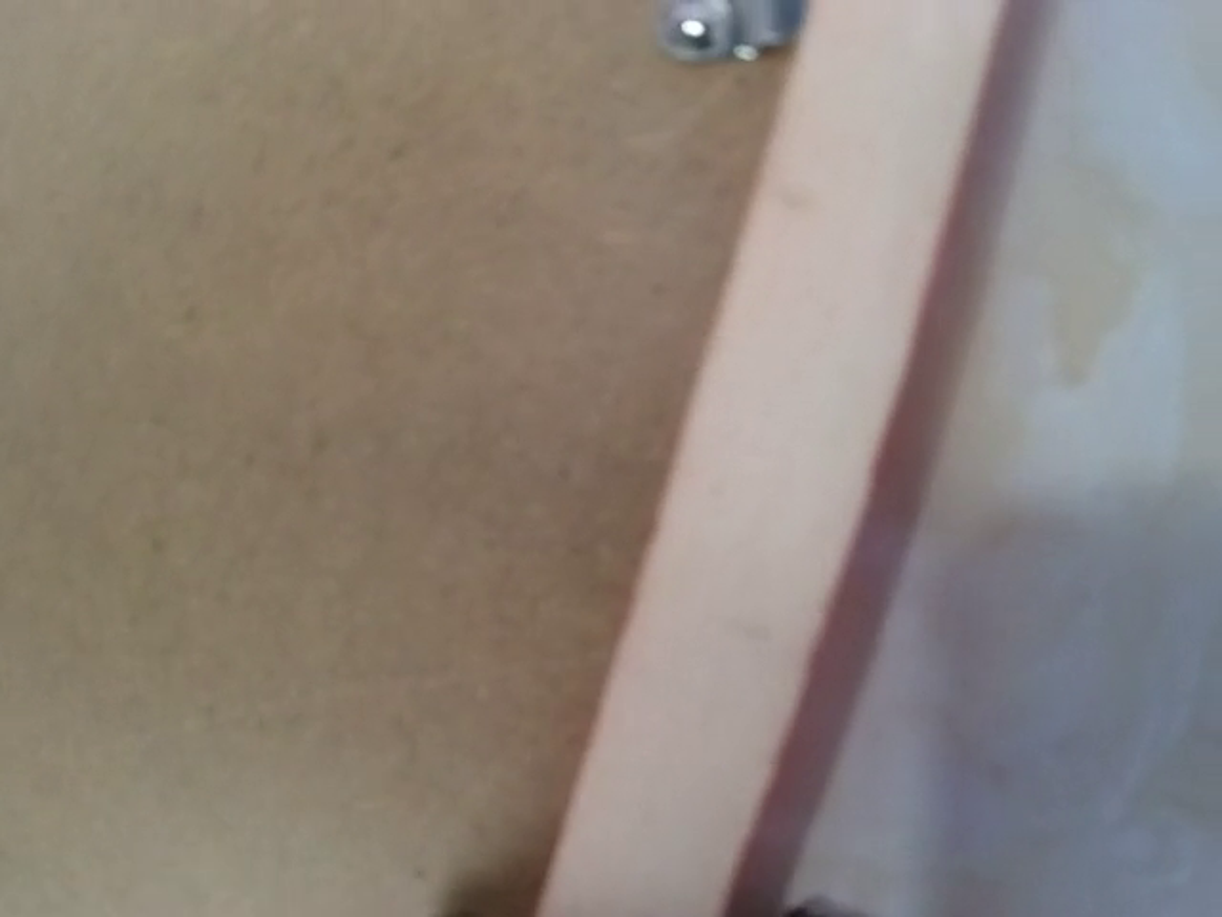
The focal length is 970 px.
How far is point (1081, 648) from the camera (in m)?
0.084
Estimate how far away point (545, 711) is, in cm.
8.9
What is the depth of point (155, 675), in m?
0.102
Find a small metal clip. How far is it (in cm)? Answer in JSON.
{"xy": [701, 29], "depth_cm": 8.7}
